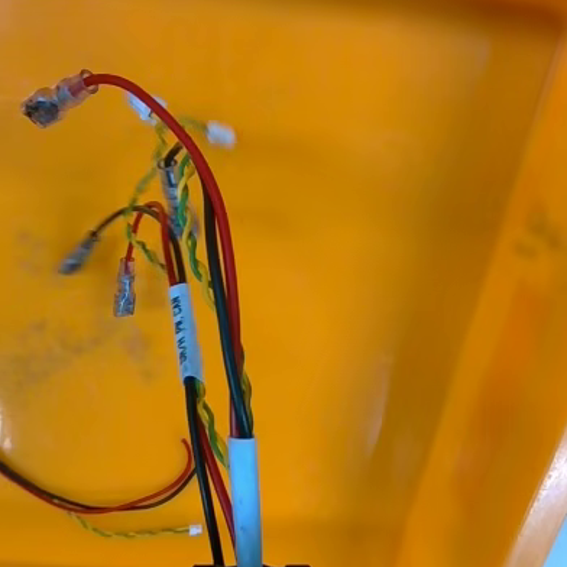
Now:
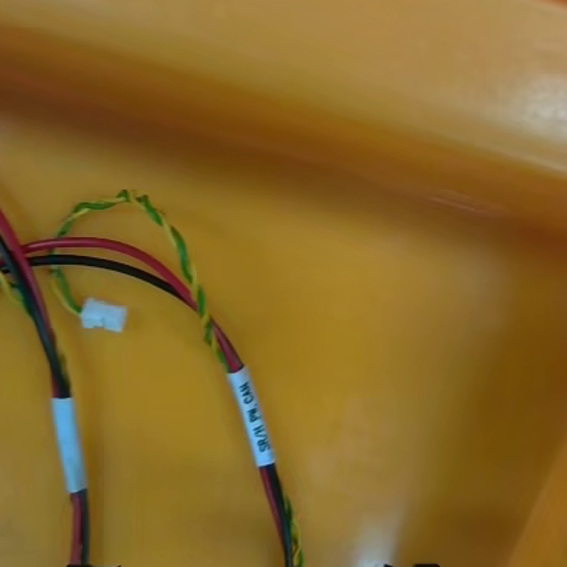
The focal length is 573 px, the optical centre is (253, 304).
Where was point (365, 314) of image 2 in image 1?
[380, 79]
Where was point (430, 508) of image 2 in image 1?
[436, 217]
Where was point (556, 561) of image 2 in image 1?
[521, 236]
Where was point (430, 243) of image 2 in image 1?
[419, 22]
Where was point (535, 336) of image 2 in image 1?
[497, 82]
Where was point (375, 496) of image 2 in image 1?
[398, 212]
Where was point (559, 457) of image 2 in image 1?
[521, 170]
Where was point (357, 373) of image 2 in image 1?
[378, 123]
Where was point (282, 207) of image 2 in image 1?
[318, 8]
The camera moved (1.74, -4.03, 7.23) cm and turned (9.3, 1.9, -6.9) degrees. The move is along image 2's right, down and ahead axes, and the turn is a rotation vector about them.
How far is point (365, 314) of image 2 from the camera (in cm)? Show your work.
Match in image 1: (380, 79)
Lens distortion: small
With the camera's turn undone = (380, 79) rotated by (-9.3, -1.9, 6.9) degrees = (374, 196)
Shift in y = 196 − 314 = -118 px
Pixels from centre = 196 − 304 = -108 px
Depth = (focal length × move down − pixels from centre × move ahead) ÷ shift = (573 × (-4.03) − (-108) × 7.23) ÷ (-118) = (-2309.19 − (-780.84)) ÷ (-118) = -1528.35 ÷ (-118) = 13.0 cm
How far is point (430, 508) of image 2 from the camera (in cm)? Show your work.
Match in image 1: (436, 217)
Lens distortion: small
With the camera's turn undone = (436, 217) rotated by (-9.3, -1.9, 6.9) degrees = (417, 332)
Shift in y = 332 − 508 = -176 px
Pixels from centre = 332 − 304 = 28 px
Depth = (focal length × move down − pixels from centre × move ahead) ÷ shift = (573 × (-4.03) − 28 × 7.23) ÷ (-176) = (-2309.19 − 202.44) ÷ (-176) = -2511.63 ÷ (-176) = 14.3 cm
